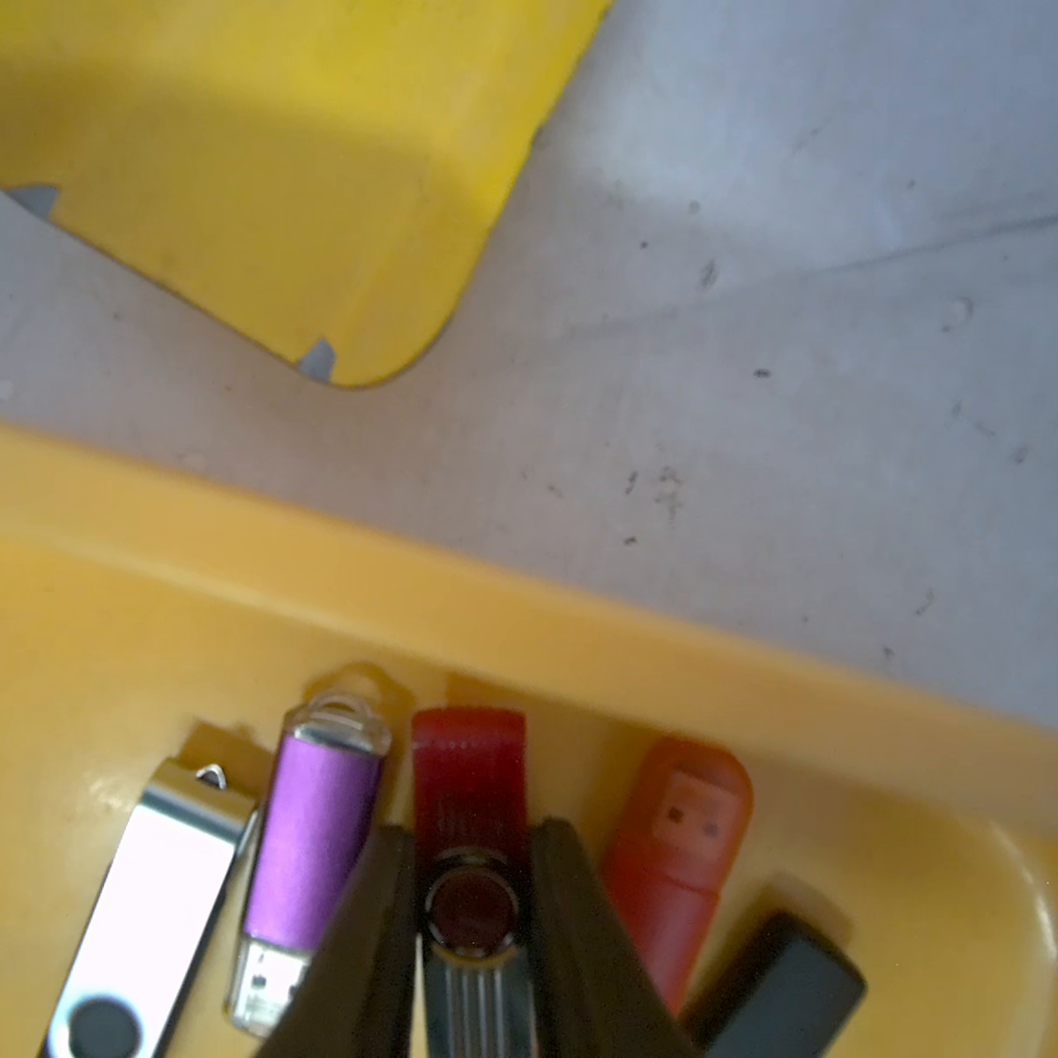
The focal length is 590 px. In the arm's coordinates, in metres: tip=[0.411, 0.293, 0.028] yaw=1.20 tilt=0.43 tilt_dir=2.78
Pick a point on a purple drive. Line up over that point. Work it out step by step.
Purple drive: pixel (318, 835)
Going straight down, the gripper lands at: (471, 858)
Error right in the picture ~ -0.025 m
Error up in the picture ~ 0.003 m
Picture right, in the arm's axes = (cos(yaw), sin(yaw)) = (cos(1.20), sin(1.20)) = (0.362, 0.932)
Picture up, in the arm's axes = (-sin(yaw), cos(yaw)) = (-0.932, 0.362)
Move = error right * picture right + error up * picture up = -0.025 * (0.362, 0.932) + 0.003 * (-0.932, 0.362) = (-0.012, -0.022) m
Goal = tip + move = (0.411, 0.293) + (-0.012, -0.022) = (0.399, 0.271) m
Length of the move = sqrt((-0.012)**2 + (-0.022)**2) = 0.025 m
Lined up before the move (within 0.02 m)? 0.025 >= 0.02, so no
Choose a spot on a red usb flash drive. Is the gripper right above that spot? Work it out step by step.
Red usb flash drive: pixel (467, 769)
Going straight down, the gripper lands at: (471, 858)
Error right in the picture ~ -0.001 m
Error up in the picture ~ 0.018 m
Picture right, in the arm's axes = (cos(yaw), sin(yaw)) = (cos(1.20), sin(1.20)) = (0.362, 0.932)
Picture up, in the arm's axes = (-sin(yaw), cos(yaw)) = (-0.932, 0.362)
Move = error right * picture right + error up * picture up = -0.001 * (0.362, 0.932) + 0.018 * (-0.932, 0.362) = (-0.017, 0.006) m
Goal = tip + move = (0.411, 0.293) + (-0.017, 0.006) = (0.394, 0.299) m
Length of the move = sqrt((-0.017)**2 + 0.006**2) = 0.018 m
Lined up (within 0.02 m)? 0.018 < 0.02, so yes
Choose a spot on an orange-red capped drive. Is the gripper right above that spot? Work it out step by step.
Orange-red capped drive: pixel (686, 835)
Going straight down, the gripper lands at: (471, 858)
Error right in the picture ~ 0.034 m
Error up in the picture ~ 0.004 m
Picture right, in the arm's axes = (cos(yaw), sin(yaw)) = (cos(1.20), sin(1.20)) = (0.362, 0.932)
Picture up, in the arm's axes = (-sin(yaw), cos(yaw)) = (-0.932, 0.362)
Move = error right * picture right + error up * picture up = 0.034 * (0.362, 0.932) + 0.004 * (-0.932, 0.362) = (0.009, 0.033) m
Goal = tip + move = (0.411, 0.293) + (0.009, 0.033) = (0.420, 0.326) m
Length of the move = sqrt(0.009**2 + 0.033**2) = 0.034 m
Lined up (within 0.02 m)? 0.034 >= 0.02, so no
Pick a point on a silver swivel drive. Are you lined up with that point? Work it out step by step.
Silver swivel drive: pixel (162, 898)
Going straight down, the gripper lands at: (471, 858)
Error right in the picture ~ -0.052 m
Error up in the picture ~ -0.008 m
Picture right, in the arm's axes = (cos(yaw), sin(yaw)) = (cos(1.20), sin(1.20)) = (0.362, 0.932)
Picture up, in the arm's axes = (-sin(yaw), cos(yaw)) = (-0.932, 0.362)
Move = error right * picture right + error up * picture up = -0.052 * (0.362, 0.932) + (-0.008) * (-0.932, 0.362) = (-0.011, -0.051) m
Goal = tip + move = (0.411, 0.293) + (-0.011, -0.051) = (0.400, 0.242) m
Length of the move = sqrt((-0.011)**2 + (-0.051)**2) = 0.052 m
Lined up (within 0.02 m)? 0.052 >= 0.02, so no
